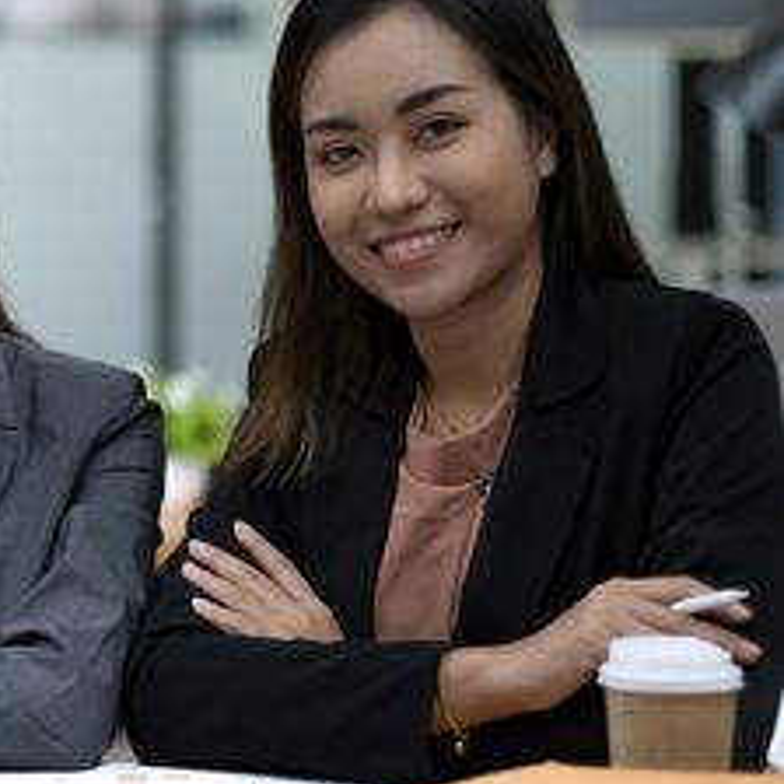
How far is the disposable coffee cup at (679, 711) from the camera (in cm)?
284.3
